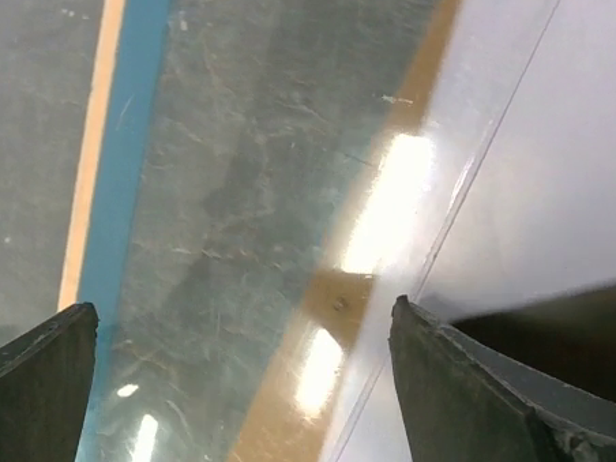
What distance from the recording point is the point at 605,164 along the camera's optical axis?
13.1cm

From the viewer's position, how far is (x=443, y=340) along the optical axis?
0.115 meters

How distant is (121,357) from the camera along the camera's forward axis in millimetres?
248

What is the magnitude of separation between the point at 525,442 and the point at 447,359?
2.9 centimetres

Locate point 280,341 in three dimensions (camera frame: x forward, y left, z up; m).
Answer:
(0.189, 0.009, -0.036)

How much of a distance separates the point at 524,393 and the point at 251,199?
12.6cm

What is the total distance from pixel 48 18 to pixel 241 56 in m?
0.150

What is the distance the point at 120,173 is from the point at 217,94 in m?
0.055

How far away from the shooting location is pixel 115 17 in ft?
0.712

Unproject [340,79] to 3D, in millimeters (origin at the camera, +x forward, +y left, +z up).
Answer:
(177, -9, 44)

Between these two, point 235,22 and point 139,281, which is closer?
point 235,22

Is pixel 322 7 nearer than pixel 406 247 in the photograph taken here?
No

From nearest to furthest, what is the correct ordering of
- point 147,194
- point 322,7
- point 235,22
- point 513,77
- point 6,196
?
point 513,77 < point 322,7 < point 235,22 < point 147,194 < point 6,196

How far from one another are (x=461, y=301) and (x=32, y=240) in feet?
0.785

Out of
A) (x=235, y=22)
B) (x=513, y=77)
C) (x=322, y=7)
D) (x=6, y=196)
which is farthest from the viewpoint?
(x=6, y=196)

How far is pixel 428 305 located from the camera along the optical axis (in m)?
0.156

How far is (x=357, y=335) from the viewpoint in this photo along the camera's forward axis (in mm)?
169

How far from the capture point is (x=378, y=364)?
16.4cm

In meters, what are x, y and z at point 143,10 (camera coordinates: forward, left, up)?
(0.221, 0.063, 0.084)

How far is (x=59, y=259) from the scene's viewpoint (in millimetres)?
283

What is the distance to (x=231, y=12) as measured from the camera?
20.7 centimetres

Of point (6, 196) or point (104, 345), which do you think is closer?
point (104, 345)

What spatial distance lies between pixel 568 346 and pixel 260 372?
97 mm
